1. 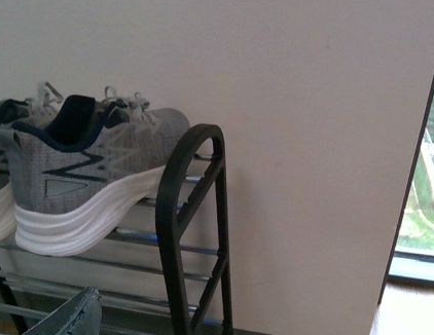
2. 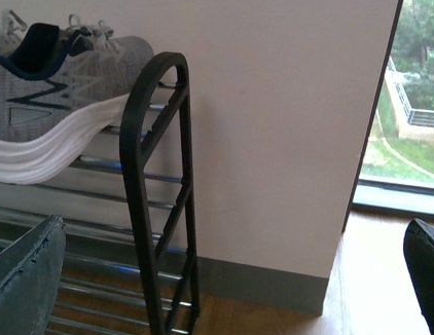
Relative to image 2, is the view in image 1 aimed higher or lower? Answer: higher
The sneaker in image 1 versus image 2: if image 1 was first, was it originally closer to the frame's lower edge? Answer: yes
